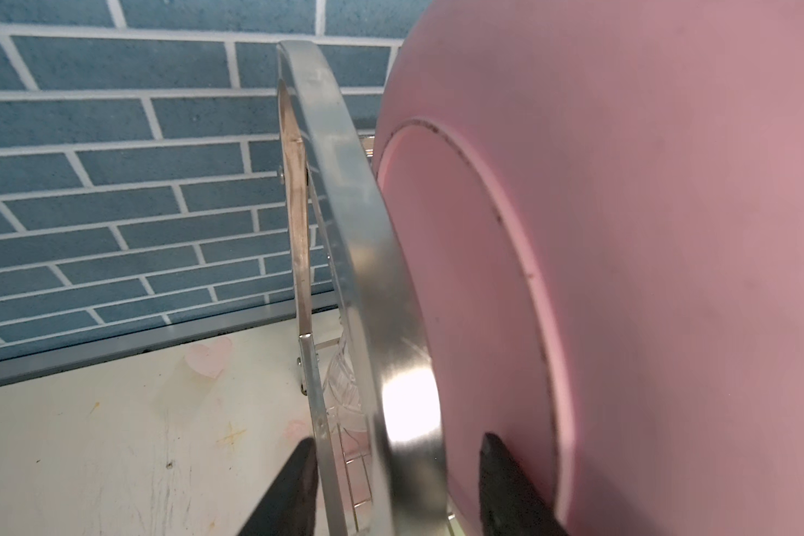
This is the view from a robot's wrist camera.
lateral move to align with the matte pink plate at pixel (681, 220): 4.0 cm right.
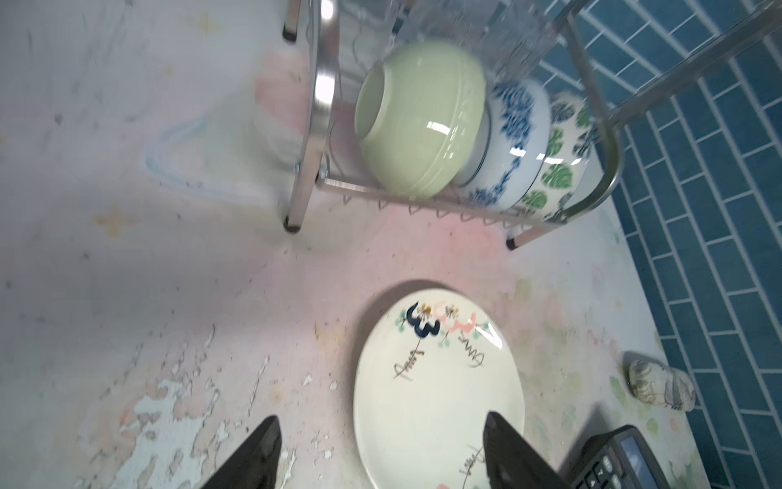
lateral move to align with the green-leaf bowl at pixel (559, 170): 17.4 cm right.
